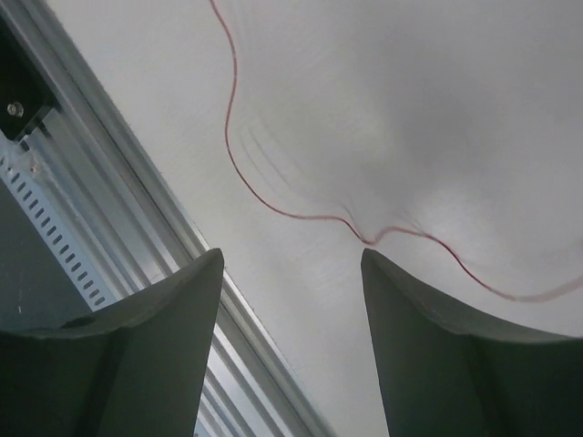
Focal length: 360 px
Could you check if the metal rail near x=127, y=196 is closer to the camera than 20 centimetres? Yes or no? No.
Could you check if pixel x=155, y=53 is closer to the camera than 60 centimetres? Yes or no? Yes.
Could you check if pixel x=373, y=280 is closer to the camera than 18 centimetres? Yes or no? Yes.
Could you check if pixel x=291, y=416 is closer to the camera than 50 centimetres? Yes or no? Yes.
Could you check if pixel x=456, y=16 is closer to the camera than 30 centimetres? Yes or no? Yes.
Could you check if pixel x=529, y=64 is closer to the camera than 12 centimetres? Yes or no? No.
